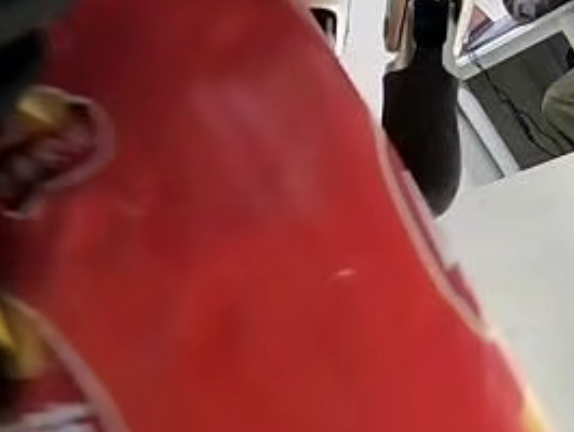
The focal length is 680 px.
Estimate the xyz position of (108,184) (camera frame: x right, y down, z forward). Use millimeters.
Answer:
(-23, -4, 86)

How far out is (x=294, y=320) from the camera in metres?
0.088

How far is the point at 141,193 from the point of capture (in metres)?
0.087

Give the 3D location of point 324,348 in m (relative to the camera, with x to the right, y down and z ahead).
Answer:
(0.005, 0.017, 0.088)

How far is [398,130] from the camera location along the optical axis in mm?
138

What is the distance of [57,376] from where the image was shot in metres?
0.087

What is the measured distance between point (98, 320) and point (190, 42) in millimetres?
38

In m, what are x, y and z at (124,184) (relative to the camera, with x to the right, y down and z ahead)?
(-0.021, -0.004, 0.086)

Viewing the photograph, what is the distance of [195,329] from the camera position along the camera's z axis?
86 mm

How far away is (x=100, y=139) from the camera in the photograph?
0.282 feet

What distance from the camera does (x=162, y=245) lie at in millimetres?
86

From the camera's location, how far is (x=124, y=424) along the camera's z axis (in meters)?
0.087

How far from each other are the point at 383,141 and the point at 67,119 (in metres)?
0.043

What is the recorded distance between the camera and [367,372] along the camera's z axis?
8.8 centimetres
